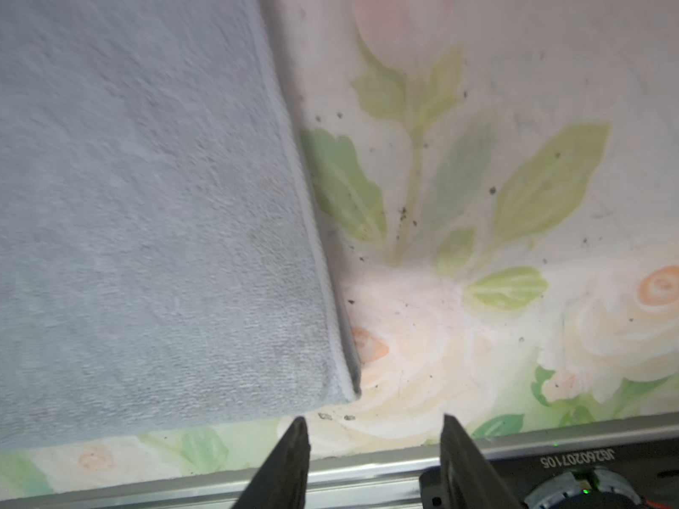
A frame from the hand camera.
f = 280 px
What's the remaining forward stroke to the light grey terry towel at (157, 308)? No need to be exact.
~6 centimeters
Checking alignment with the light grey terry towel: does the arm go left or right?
left
